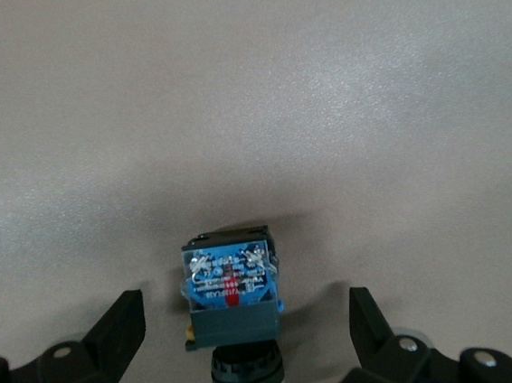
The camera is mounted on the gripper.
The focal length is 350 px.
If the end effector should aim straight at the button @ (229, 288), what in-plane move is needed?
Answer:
0.4 cm left, 2.1 cm up
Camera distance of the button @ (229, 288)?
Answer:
approximately 12.4 cm
